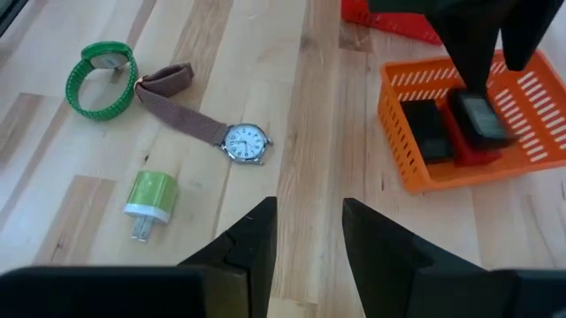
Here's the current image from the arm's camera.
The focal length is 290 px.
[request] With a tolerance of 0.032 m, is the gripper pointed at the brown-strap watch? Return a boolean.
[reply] False
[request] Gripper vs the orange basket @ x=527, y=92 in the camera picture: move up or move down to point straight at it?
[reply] Up.
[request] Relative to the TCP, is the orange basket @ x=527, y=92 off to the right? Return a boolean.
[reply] True
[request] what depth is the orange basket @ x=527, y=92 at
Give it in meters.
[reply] Around 0.266 m.
